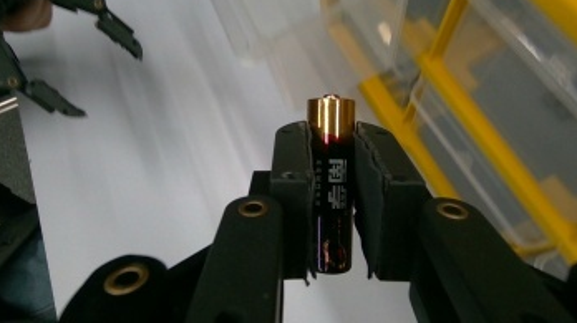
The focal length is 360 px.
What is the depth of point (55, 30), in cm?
42.6
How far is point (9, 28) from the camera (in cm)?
28.6
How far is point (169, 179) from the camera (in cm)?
33.8
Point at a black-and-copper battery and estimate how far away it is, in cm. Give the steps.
Pixel: (330, 110)
Opposite edges: (330, 95), (334, 272)
Apparent size = sqrt((334 - 330)^2 + (272 - 95)^2) = 177 px
Actual size: about 4.8 cm
Depth = focal length * actual size / apparent size = 360 * 4.8 / 177 = 9.8 cm
